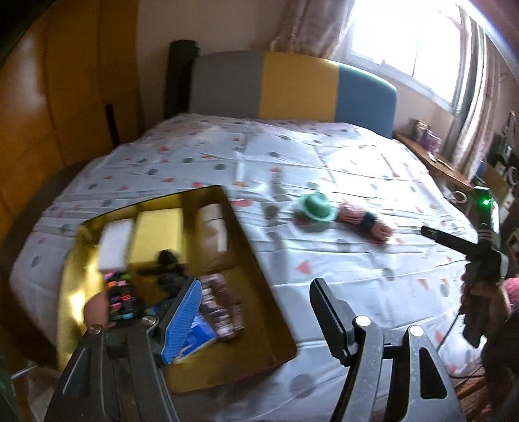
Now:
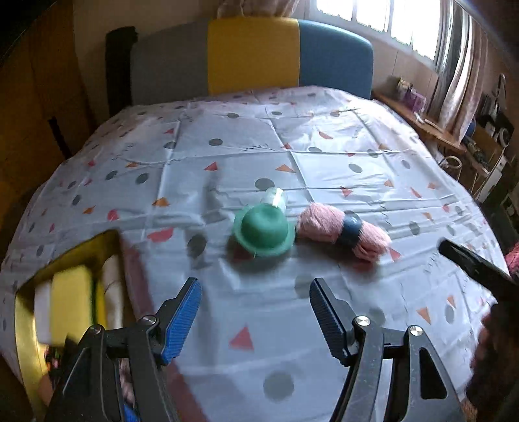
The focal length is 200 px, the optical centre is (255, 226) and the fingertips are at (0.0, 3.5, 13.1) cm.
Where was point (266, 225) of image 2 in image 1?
[321, 203]
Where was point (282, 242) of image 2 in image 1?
[329, 216]
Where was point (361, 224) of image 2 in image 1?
[378, 214]
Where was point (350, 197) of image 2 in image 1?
[369, 203]
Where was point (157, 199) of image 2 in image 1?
[236, 181]
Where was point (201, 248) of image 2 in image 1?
[275, 213]
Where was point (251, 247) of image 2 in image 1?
[311, 214]
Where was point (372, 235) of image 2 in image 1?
[385, 221]
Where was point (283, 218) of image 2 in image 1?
[329, 203]
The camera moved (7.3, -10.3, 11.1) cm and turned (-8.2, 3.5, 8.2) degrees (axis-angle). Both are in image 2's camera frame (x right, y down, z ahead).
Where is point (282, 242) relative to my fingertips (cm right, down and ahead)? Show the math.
In image 1: (329, 216)
Lens distortion: small
Without the rotation = (329, 216) rotated by (8.2, -3.5, -8.2) degrees = (313, 178)
Shift in y = 178 - 242 = -64 px
Pixels from centre = 178 - 226 = -48 px
Depth = (focal length × move down - pixels from centre × move ahead) / shift = (200 × (-10.3) - (-48) × 11.1) / (-64) = (-2060 - (-532.8)) / (-64) = -1527.2 / (-64) = 23.9 cm
Right of the camera = (x - centre x) × depth / focal length = (282 - 255) × 23.9 / 200 = 3.2 cm
Down from the camera = (y - centre y) × depth / focal length = (242 - 226) × 23.9 / 200 = 1.9 cm
From the fingertips = (right, down, depth) - fingertips = (3.2, 1.9, 23.9) - (0.0, 3.5, 13.1) = (3.2, -1.6, 10.8) cm
Is that point where the fingertips would close? no
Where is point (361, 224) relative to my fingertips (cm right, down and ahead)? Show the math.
In image 1: (378, 214)
Lens distortion: too large to triangulate
Depth by eye ≈ 23.0 cm
Right of the camera ≈ 13.6 cm
Down from the camera ≈ -0.2 cm
From the fingertips = (right, down, depth) - fingertips = (13.6, -0.2, 23.0) - (0.0, 3.5, 13.1) = (13.6, -3.7, 9.9) cm
Is that point where the fingertips would close? no
